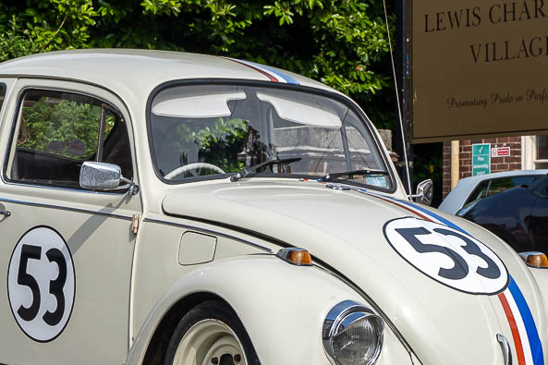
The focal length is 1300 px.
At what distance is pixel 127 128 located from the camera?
6170 mm

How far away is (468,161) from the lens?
22.7 m

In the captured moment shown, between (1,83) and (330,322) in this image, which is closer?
(330,322)

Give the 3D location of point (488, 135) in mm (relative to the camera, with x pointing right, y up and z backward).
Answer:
(1671, 367, -10182)

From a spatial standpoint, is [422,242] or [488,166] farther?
[488,166]

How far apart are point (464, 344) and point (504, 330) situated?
21 cm

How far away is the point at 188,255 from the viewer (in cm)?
563

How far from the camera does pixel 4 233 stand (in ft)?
21.0

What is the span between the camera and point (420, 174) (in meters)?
27.6

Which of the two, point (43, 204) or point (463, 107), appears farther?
point (463, 107)

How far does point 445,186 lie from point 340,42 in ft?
13.4

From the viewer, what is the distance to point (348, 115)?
6.91 meters

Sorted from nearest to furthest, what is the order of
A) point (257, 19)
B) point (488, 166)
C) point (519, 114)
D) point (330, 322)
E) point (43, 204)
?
point (330, 322) → point (43, 204) → point (519, 114) → point (488, 166) → point (257, 19)

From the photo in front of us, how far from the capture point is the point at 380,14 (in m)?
25.5

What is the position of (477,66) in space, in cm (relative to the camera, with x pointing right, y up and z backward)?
(160, 91, -1031)

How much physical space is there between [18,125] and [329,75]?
18.7m

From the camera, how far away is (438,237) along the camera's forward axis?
5.55 metres

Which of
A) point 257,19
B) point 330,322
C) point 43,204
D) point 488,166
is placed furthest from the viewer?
point 257,19

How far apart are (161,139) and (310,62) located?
1957cm

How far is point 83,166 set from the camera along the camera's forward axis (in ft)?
19.1

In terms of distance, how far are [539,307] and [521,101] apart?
4.77 metres

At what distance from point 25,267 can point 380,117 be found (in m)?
21.2

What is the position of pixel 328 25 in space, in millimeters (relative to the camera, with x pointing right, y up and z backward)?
(1027, 2956, -24698)
